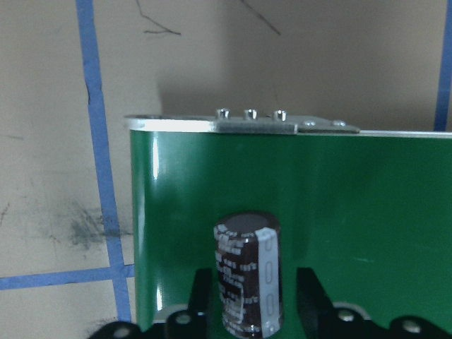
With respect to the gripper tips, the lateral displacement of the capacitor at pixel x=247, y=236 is 4 millimeters left.
